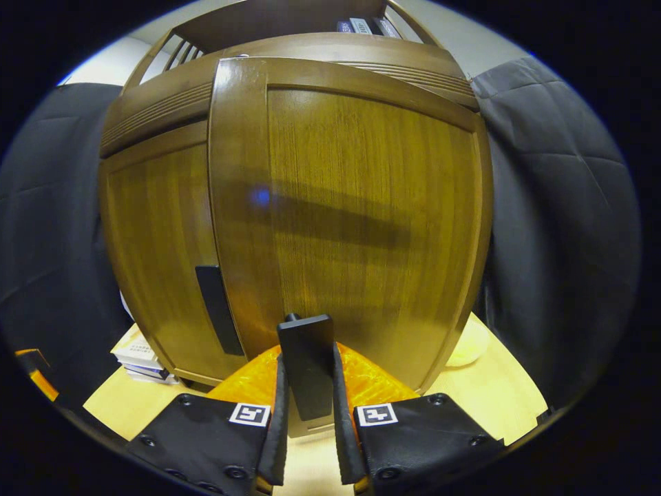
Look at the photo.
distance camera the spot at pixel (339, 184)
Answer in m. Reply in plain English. Somewhere near 0.164 metres.
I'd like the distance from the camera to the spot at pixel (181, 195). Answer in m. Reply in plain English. Approximately 0.208 metres.
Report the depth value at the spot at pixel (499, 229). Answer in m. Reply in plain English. Roughly 0.751 metres from the viewpoint.
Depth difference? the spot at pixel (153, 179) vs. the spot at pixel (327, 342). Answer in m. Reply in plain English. 0.080 metres farther.
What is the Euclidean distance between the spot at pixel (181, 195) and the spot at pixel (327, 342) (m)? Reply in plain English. It comes to 0.234 metres.
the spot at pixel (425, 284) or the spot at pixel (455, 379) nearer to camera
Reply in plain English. The spot at pixel (425, 284) is nearer.
